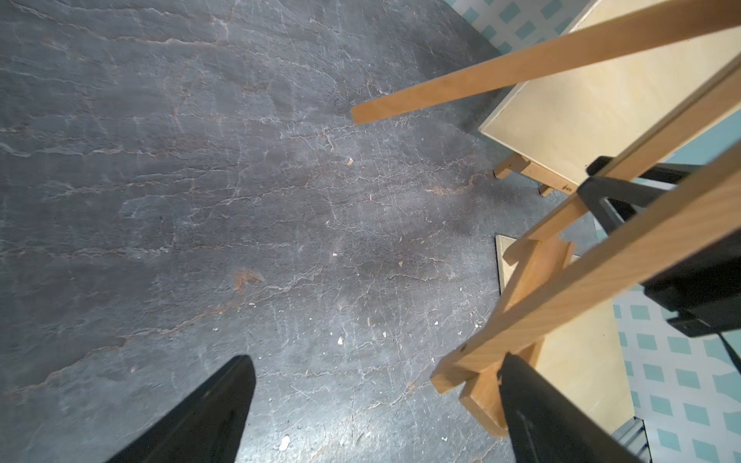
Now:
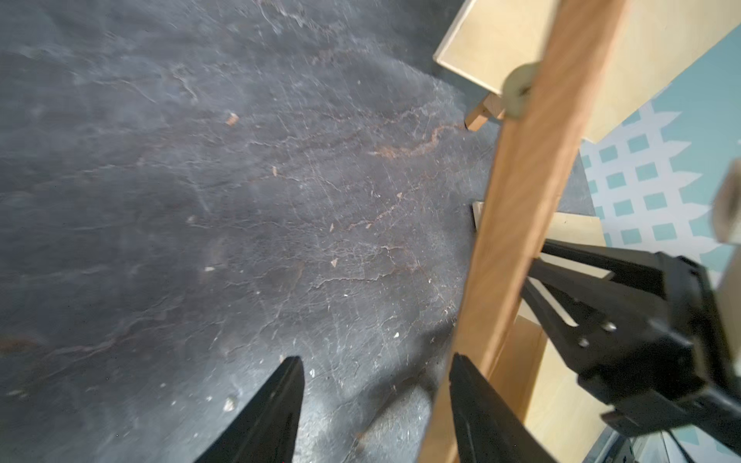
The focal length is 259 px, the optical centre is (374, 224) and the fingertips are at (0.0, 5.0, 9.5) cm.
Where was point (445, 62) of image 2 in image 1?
[486, 133]
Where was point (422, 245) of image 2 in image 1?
[457, 262]
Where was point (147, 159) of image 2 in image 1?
[309, 184]
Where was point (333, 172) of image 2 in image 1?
[403, 201]
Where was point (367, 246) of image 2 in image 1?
[421, 256]
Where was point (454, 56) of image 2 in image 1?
[493, 130]
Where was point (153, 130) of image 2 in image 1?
[312, 166]
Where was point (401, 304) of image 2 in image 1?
[440, 301]
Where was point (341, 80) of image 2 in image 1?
[412, 137]
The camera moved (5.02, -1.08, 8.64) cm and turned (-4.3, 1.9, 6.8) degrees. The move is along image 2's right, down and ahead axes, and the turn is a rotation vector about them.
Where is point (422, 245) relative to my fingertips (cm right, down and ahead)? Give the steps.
In image 1: (457, 262)
Lens distortion: small
Corrected for the turn = (457, 262) rotated by (4.3, -1.9, -6.8) degrees = (450, 233)
Disparity in x = 450 - 422 = 28 px
Pixels from centre = 450 - 374 = 76 px
Depth = (focal length × move right - pixels from centre × move ahead) / disparity = (259 × 5.02 - 76 × 8.64) / 28 = (1300.18 - 656.64) / 28 = 643.54 / 28 = 23.0 cm
Right of the camera = (x - centre x) × depth / focal length = (422 - 374) × 23.0 / 259 = 4.3 cm
Down from the camera = (y - centre y) × depth / focal length = (245 - 224) × 23.0 / 259 = 1.9 cm
Offset = (right, down, depth) - fingertips = (4.3, 1.9, 23.0) - (0.0, 5.0, 9.5) = (4.3, -3.1, 13.5) cm
Between the fingers? no
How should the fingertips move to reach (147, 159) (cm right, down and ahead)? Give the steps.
In image 1: (309, 184)
Lens distortion: small
Corrected for the turn = (309, 184) rotated by (4.3, -1.9, -6.8) degrees = (293, 172)
Disparity in x = 293 - 147 = 146 px
Pixels from centre = 293 - 374 = -81 px
Depth = (focal length × move right - pixels from centre × move ahead) / disparity = (259 × 5.02 - (-81) × 8.64) / 146 = (1300.18 - (-699.84)) / 146 = 2000.02 / 146 = 13.7 cm
Right of the camera ≈ -12.0 cm
Down from the camera ≈ -3.2 cm
Offset = (right, down, depth) - fingertips = (-12.0, -3.2, 13.7) - (0.0, 5.0, 9.5) = (-12.0, -8.2, 4.2) cm
Between the fingers? no
